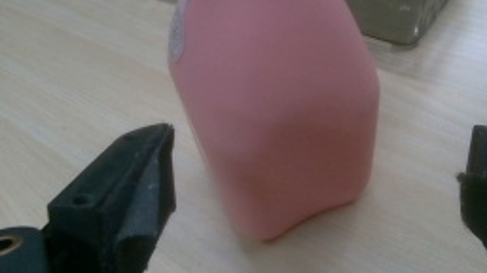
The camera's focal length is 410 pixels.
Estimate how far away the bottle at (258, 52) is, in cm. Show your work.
Physical span ≈ 6.3 cm
Edges: (174, 84), (353, 17)
Span in the image = √((353 - 174)² + (84 - 17)²) = 191 px
Distance from the camera = focal length × physical span / span in the image = 410 × 6.3 / 191 = 13.5 cm
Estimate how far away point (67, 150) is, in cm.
23.1
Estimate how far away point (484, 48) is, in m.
0.260
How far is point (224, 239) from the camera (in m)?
0.184
